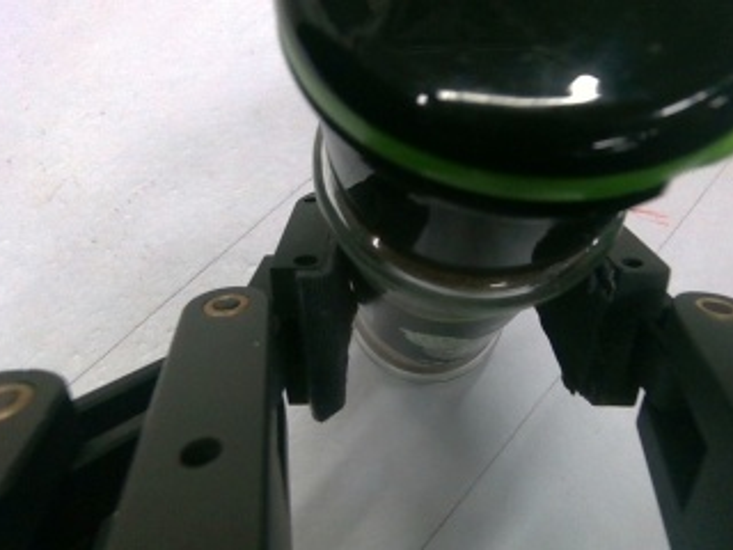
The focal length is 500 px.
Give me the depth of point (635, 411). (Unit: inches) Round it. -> I'd estimate 5 inches.
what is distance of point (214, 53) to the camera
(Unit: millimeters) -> Looks like 168 millimeters.
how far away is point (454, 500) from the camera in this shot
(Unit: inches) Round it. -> Maybe 5 inches.
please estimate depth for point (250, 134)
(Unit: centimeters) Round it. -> It's about 16 centimeters away.
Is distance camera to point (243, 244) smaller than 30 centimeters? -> Yep
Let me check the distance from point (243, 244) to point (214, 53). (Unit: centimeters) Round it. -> Roughly 7 centimeters.
